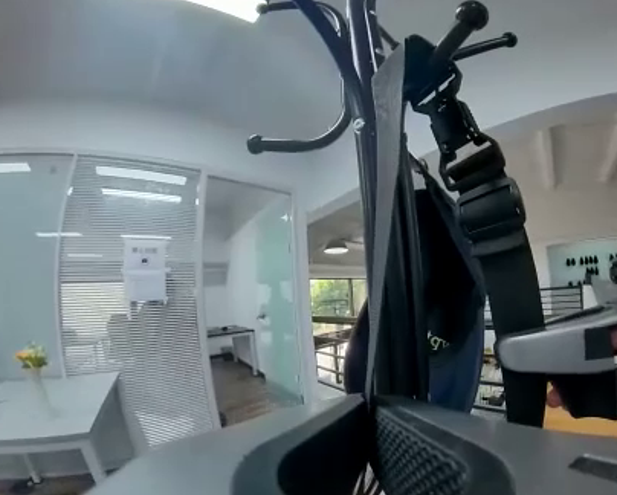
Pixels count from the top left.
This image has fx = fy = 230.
Figure out whether point [336, 265] or point [304, 306] is nearer the camera.
[A] point [304, 306]
[B] point [336, 265]
A
Straight-line distance, point [162, 326] to point [336, 265]?
[A] 7.1 ft
[B] 3.3 ft
[C] 15.3 ft
[D] 1.5 ft
C
i need the depth for point [329, 122]
[A] 1.9 ft
[B] 0.9 ft
[C] 4.1 ft
[D] 9.0 ft
D
How far does the camera sit from point [156, 330]?
[A] 24.9 ft
[B] 52.9 ft
[C] 11.7 ft
[D] 5.5 ft
D
